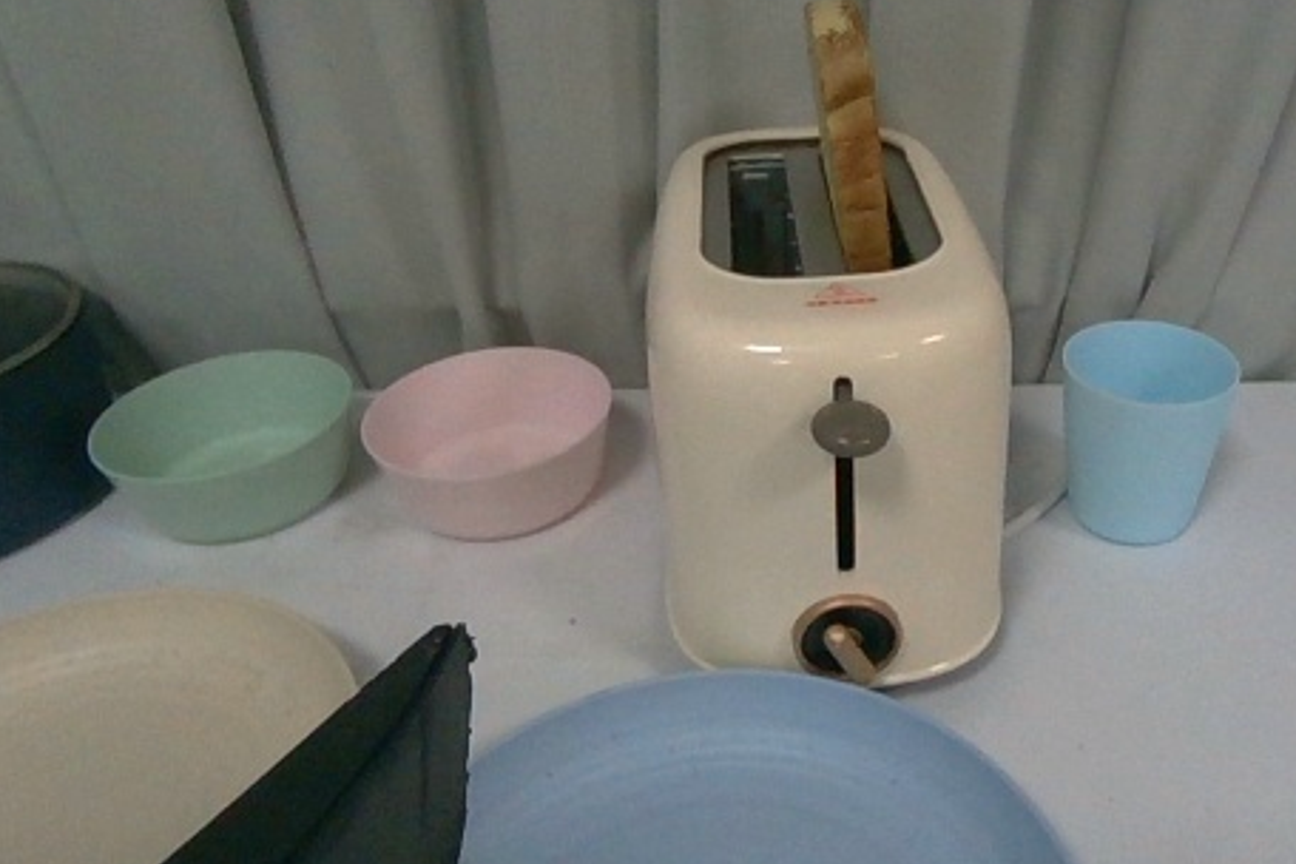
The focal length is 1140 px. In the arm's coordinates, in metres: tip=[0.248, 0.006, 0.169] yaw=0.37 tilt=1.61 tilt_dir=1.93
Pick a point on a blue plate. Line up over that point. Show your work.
Blue plate: pixel (760, 859)
Spot straight below the gripper: below the image
Gap right in the image ≈ -0.026 m
Gap up in the image ≈ 0.176 m
Image right, in the arm's axes = (cos(yaw), sin(yaw)) = (cos(0.37), sin(0.37)) = (0.932, 0.362)
Image up, in the arm's axes = (-sin(yaw), cos(yaw)) = (-0.362, 0.932)
Move = gap right * image right + gap up * image up = -0.026 * (0.932, 0.362) + 0.176 * (-0.362, 0.932) = (-0.088, 0.155) m
New position = tip + move = (0.248, 0.006) + (-0.088, 0.155) = (0.160, 0.161) m
Distance to move = sqrt((-0.088)^2 + 0.155^2) = 0.178 m
Lined up already (within 0.02 m)? 0.178 >= 0.02, so no
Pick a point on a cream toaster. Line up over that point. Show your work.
Cream toaster: pixel (831, 405)
Spot straight below the gripper: below the image
Gap right in the image ≈ 0.000 m
Gap up in the image ≈ 0.232 m
Image right, in the arm's axes = (cos(yaw), sin(yaw)) = (cos(0.37), sin(0.37)) = (0.932, 0.362)
Image up, in the arm's axes = (-sin(yaw), cos(yaw)) = (-0.362, 0.932)
Move = gap right * image right + gap up * image up = 0.000 * (0.932, 0.362) + 0.232 * (-0.362, 0.932) = (-0.084, 0.216) m
New position = tip + move = (0.248, 0.006) + (-0.084, 0.216) = (0.164, 0.222) m
Distance to move = sqrt((-0.084)^2 + 0.216^2) = 0.232 m
Lined up already (within 0.02 m)? 0.232 >= 0.02, so no
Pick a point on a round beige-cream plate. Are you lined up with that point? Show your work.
Round beige-cream plate: pixel (66, 740)
Spot straight below the gripper: below the image
Gap right in the image ≈ -0.288 m
Gap up in the image ≈ 0.231 m
Image right, in the arm's axes = (cos(yaw), sin(yaw)) = (cos(0.37), sin(0.37)) = (0.932, 0.362)
Image up, in the arm's axes = (-sin(yaw), cos(yaw)) = (-0.362, 0.932)
Move = gap right * image right + gap up * image up = -0.288 * (0.932, 0.362) + 0.231 * (-0.362, 0.932) = (-0.352, 0.111) m
New position = tip + move = (0.248, 0.006) + (-0.352, 0.111) = (-0.104, 0.117) m
Distance to move = sqrt((-0.352)^2 + 0.111^2) = 0.369 m
Lined up (within 0.02 m)? 0.369 >= 0.02, so no
